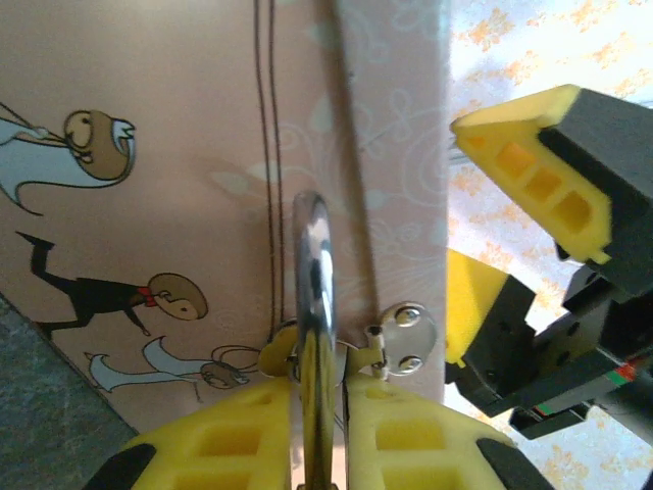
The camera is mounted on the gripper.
How far back from the lens is pixel column 242, row 305?
Options: 12.8 cm | 8.7 cm
8.7 cm
dist pixel column 584, row 353 to the tiny padlock at column 313, row 265?
Options: 10.6 cm | 19.3 cm
10.6 cm
Calculate the distance from pixel column 361, row 353 to pixel column 537, row 127.
Options: 7.9 cm | 4.0 cm
7.9 cm
Is pixel column 583, row 117 less than 20 cm out from the lens?
Options: No | Yes
Yes
please estimate depth for the tiny padlock at column 313, row 265
Options: 6.6 cm | 10.3 cm
6.6 cm
